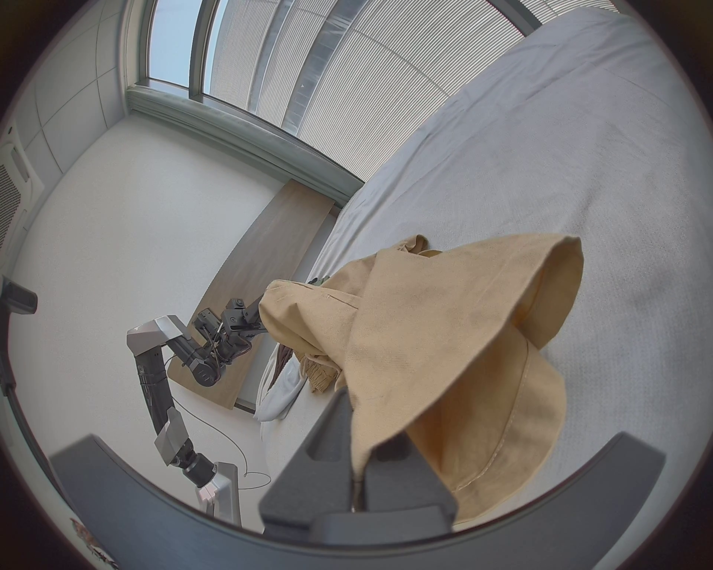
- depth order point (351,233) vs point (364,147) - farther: point (364,147)
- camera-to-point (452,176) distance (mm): 291
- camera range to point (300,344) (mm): 249
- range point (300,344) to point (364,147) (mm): 1284
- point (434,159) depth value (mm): 394
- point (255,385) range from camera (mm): 868
